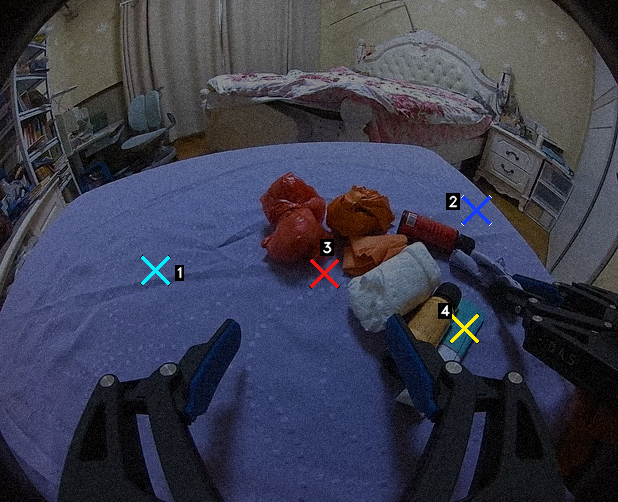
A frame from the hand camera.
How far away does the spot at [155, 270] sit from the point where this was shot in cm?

17.0 cm.

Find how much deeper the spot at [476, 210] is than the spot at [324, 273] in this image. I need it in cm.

5.9 cm.

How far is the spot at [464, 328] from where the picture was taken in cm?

12.5 cm.

